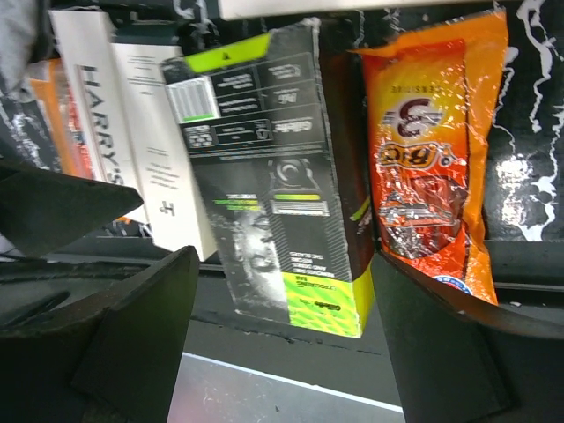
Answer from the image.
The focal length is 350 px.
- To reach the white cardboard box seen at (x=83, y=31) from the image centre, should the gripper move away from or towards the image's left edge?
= towards
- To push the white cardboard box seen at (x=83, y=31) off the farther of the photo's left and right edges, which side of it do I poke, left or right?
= left
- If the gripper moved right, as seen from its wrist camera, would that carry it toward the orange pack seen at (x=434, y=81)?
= yes
